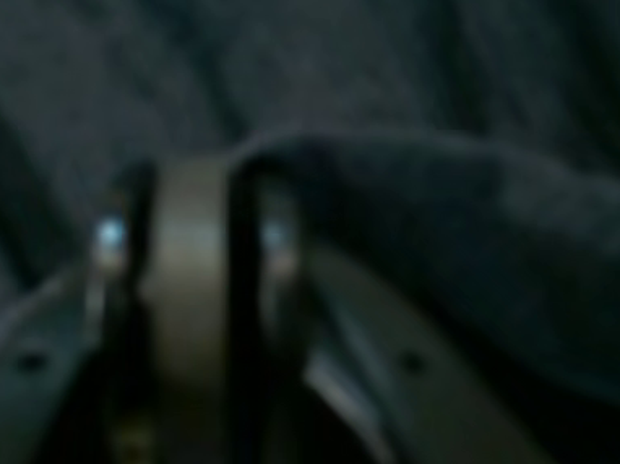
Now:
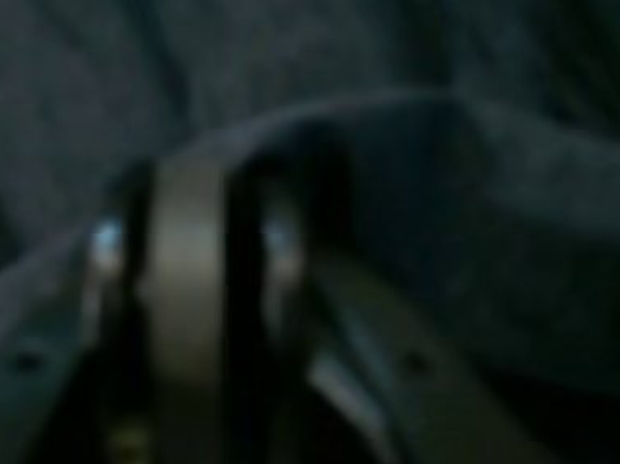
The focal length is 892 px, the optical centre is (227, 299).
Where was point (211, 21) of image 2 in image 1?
[272, 79]
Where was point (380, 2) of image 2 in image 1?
[427, 68]
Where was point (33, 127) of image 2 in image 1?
[104, 168]
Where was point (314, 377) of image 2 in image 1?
on the gripper
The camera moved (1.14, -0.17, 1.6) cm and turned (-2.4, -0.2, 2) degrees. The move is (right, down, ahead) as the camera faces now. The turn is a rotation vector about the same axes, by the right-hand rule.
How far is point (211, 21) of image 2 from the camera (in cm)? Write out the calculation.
Same point in image 1: (272, 79)
Lens distortion: small
Without the rotation = (272, 79) rotated by (2.4, 0.2, -2) degrees = (267, 37)
Parallax in x = 267 - 211 = 56 px
Pixels from centre = 267 - 227 = 40 px
Depth = (focal length * move right - pixels from centre * move ahead) / parallax = (892 * 1.14 - 40 * 1.6) / 56 = (1016.88 - 64) / 56 = 952.88 / 56 = 17.0 cm
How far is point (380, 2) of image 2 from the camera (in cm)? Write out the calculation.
Same point in image 1: (427, 68)
Lens distortion: small
Without the rotation = (427, 68) rotated by (2.4, 0.2, -2) degrees = (424, 20)
Parallax in x = 424 - 380 = 44 px
Pixels from centre = 424 - 227 = 197 px
Depth = (focal length * move right - pixels from centre * move ahead) / parallax = (892 * 1.14 - 197 * 1.6) / 44 = (1016.88 - 315.2) / 44 = 701.68 / 44 = 15.9 cm
